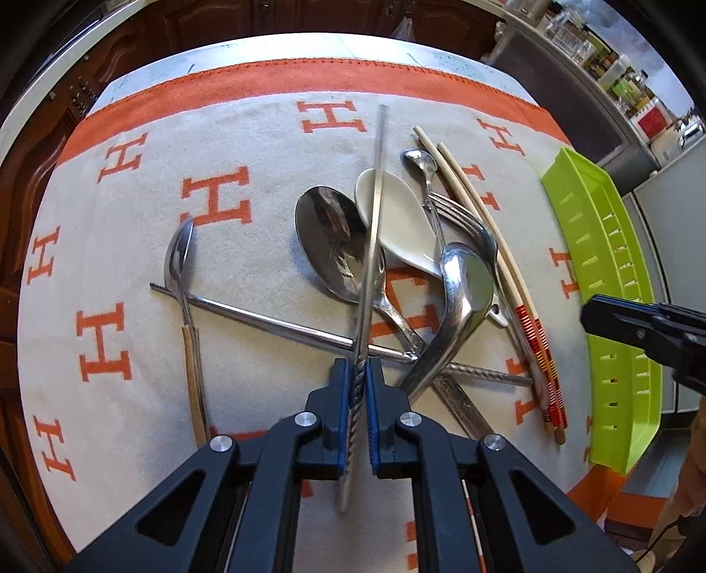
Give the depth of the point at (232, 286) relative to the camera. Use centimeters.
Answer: approximately 13.2 centimetres
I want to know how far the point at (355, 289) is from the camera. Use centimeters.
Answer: approximately 13.2 centimetres
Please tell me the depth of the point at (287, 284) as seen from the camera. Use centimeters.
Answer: approximately 13.7 centimetres
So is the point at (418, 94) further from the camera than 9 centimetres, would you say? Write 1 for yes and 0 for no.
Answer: 1
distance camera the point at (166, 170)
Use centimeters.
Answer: approximately 14.1 centimetres
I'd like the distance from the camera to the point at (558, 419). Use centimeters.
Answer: approximately 13.3 centimetres
